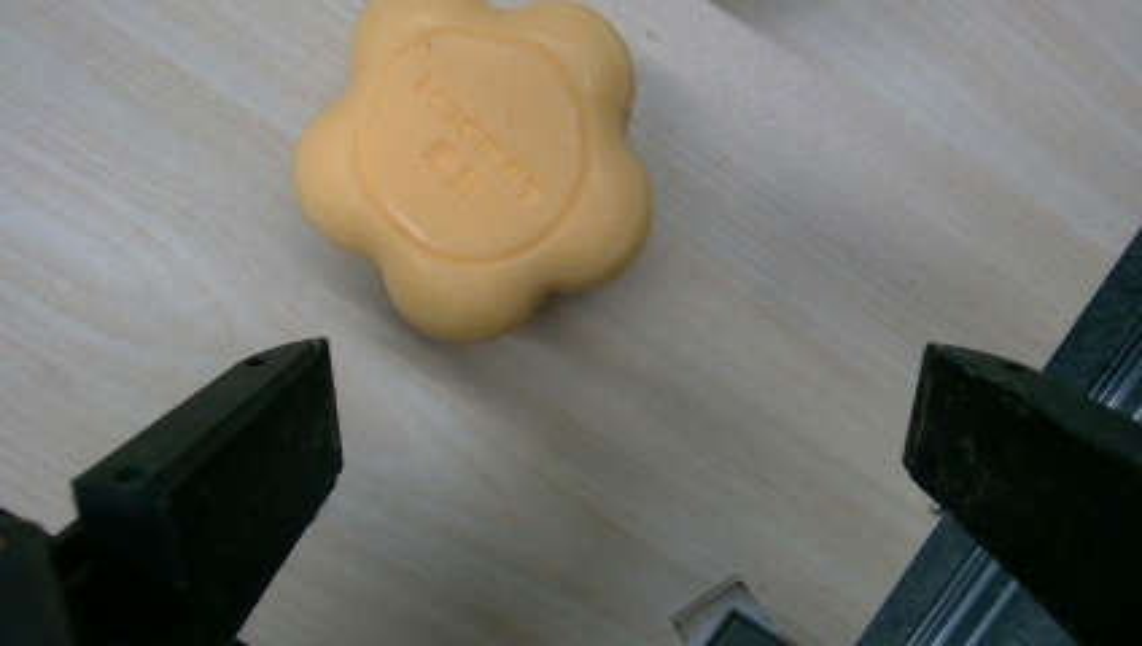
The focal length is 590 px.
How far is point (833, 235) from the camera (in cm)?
13.8
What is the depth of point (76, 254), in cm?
13.2
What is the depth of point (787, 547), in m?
0.145
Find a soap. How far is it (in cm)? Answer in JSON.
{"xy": [469, 176], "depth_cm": 9.7}
